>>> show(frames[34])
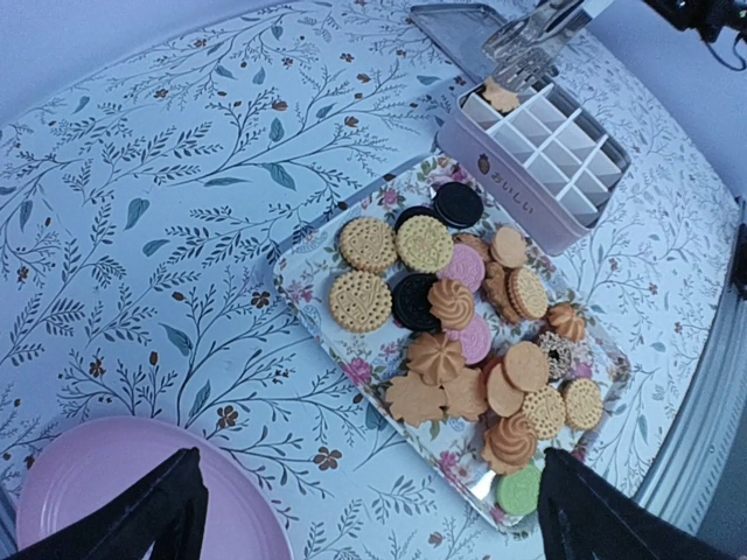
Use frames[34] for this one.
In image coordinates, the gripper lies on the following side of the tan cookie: left.
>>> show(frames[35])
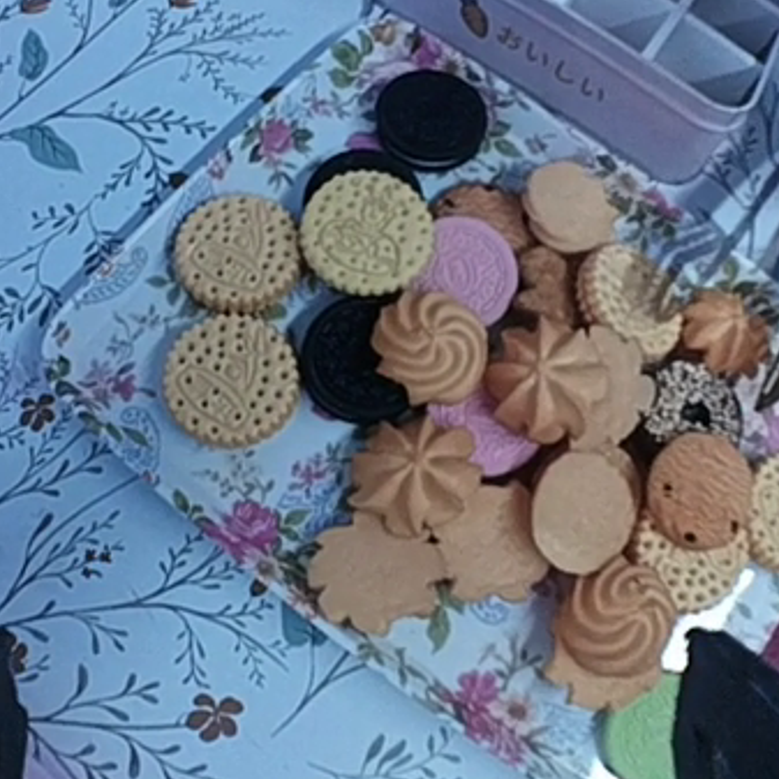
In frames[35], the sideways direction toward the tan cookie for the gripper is left.
